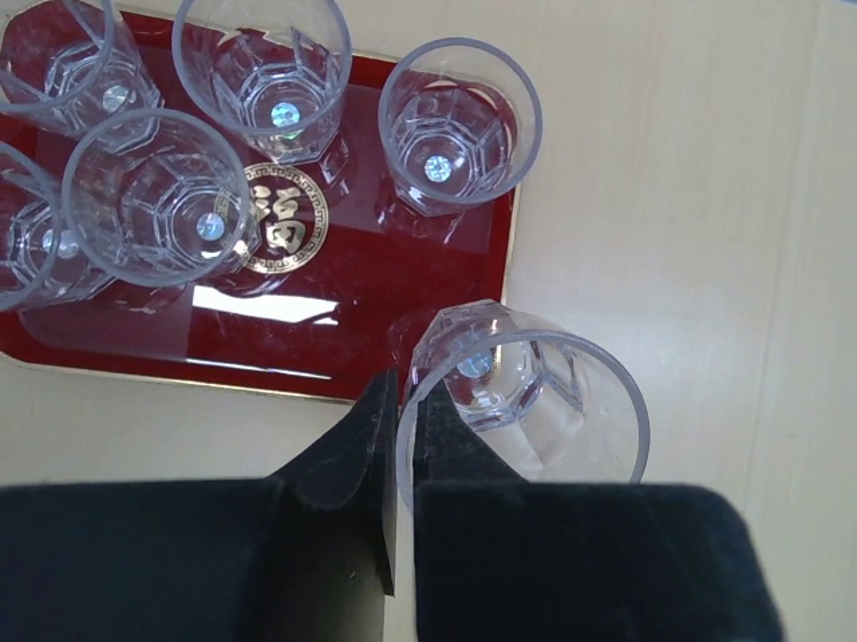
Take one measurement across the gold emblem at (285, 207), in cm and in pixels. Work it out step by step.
True span: about 5.3 cm
Opposite edges: (280, 273), (289, 168)
Apparent span = sqrt((289 - 280)^2 + (273 - 168)^2) = 105 px
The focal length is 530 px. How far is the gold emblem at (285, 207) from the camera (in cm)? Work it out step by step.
Distance = focal length * true span / apparent span = 530 * 5.3 / 105 = 26.8 cm
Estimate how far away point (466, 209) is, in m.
0.267
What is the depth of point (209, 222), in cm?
25.3
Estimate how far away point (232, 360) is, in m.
0.259
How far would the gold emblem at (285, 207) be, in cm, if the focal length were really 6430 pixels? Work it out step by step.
Distance = focal length * true span / apparent span = 6430 * 5.3 / 105 = 324.6 cm
